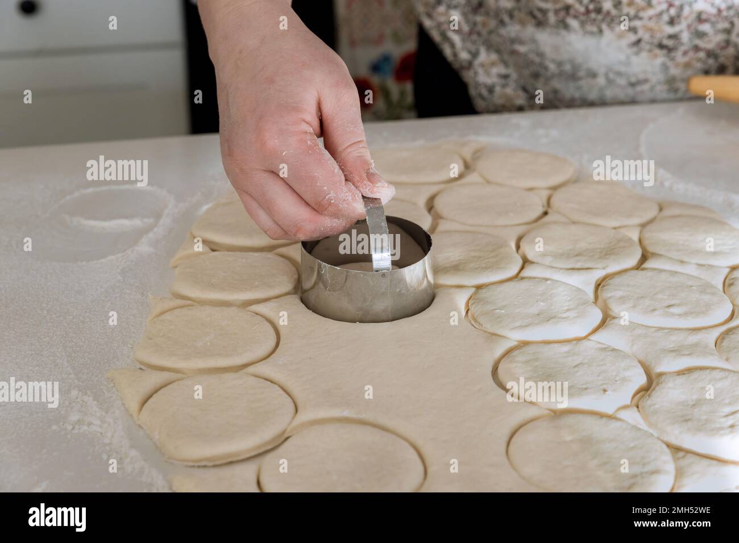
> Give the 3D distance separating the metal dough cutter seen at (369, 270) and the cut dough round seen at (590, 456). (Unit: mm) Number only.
209
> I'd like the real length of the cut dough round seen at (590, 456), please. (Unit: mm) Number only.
87
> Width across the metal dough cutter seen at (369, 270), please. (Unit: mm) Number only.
82
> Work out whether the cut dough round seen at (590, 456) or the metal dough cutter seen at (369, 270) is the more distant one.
metal dough cutter
